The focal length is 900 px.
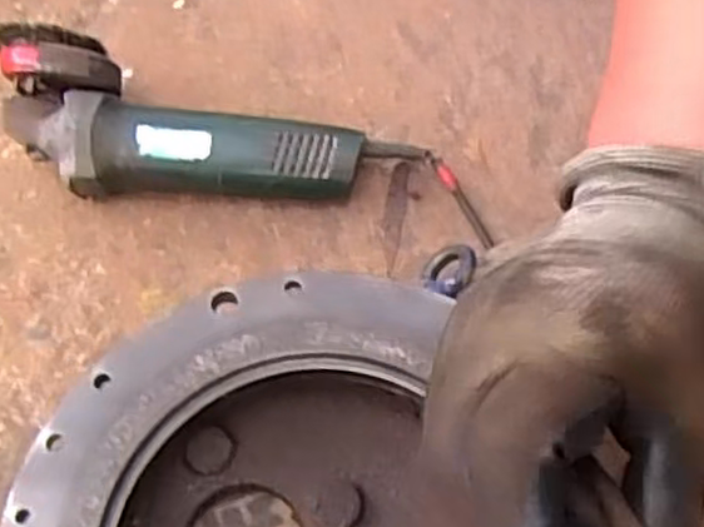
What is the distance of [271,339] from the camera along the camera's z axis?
1.840ft

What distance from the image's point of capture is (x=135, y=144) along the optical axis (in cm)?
66.7

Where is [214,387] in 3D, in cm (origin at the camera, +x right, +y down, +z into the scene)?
(-8.4, 7.6, 55.2)

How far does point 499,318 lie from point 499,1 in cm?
58.2

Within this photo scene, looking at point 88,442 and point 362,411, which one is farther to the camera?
point 362,411

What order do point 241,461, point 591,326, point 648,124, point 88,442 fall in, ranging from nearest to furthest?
point 591,326 → point 648,124 → point 88,442 → point 241,461

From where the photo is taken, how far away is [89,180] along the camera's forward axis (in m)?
0.671

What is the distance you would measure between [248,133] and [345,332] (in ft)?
0.643

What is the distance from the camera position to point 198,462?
59.5 centimetres

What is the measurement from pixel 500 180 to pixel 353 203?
118 millimetres

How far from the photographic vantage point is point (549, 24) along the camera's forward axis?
780 mm

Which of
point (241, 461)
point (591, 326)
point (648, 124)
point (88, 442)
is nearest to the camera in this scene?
point (591, 326)

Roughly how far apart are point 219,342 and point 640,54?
1.069 feet

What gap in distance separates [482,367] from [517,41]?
56.6 centimetres

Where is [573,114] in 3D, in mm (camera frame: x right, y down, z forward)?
(180, -121, 736)

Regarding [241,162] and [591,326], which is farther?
[241,162]

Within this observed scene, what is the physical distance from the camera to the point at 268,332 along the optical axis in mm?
562

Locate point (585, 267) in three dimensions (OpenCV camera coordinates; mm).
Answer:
(69, 1, 268)

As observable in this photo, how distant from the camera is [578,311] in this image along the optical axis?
25.5 centimetres

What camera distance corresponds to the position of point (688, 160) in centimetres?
29.8

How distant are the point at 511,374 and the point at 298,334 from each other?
1.055 ft

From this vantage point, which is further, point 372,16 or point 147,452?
point 372,16

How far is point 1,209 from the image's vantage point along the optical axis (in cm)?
72.1
